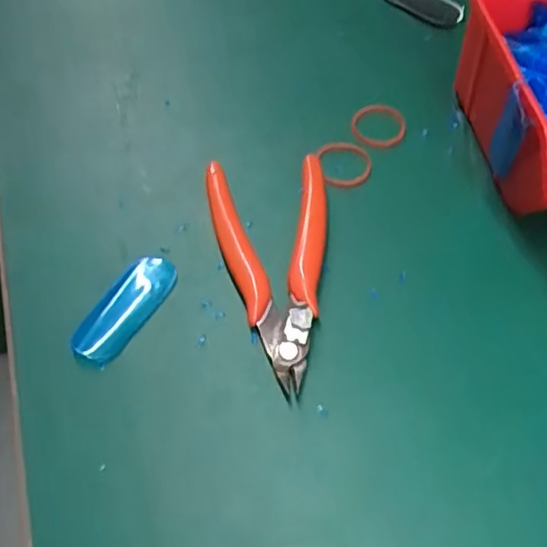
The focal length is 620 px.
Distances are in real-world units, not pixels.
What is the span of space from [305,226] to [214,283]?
0.160 ft

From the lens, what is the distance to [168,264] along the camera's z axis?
28.7 cm

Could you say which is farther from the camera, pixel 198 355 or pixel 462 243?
pixel 462 243

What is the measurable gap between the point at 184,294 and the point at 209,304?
13mm

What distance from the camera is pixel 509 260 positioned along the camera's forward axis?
0.29 metres

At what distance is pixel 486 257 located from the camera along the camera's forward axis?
294mm

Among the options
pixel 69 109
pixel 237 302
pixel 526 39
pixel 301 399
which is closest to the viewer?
pixel 301 399

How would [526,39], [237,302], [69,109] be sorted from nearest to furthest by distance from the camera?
1. [237,302]
2. [526,39]
3. [69,109]

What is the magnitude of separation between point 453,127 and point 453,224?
0.06 meters

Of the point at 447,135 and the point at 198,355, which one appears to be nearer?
the point at 198,355

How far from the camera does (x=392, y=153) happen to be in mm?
323

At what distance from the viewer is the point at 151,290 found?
0.28m

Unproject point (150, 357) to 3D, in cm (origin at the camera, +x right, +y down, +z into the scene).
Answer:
(-5.2, 3.6, 26.4)

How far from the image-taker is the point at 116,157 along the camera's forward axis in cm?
34.2

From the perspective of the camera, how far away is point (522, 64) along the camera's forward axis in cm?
31.1

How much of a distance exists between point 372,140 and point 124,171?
13.4 cm

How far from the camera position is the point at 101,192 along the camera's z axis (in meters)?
0.33

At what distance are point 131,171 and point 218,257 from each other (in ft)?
0.27

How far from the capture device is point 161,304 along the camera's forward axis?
27.9 cm

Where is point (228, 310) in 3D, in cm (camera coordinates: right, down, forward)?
(-2.0, 1.6, 27.4)

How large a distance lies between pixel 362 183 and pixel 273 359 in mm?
110

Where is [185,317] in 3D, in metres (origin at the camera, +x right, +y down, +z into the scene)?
(-0.039, 0.019, 0.274)

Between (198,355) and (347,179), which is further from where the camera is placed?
(347,179)
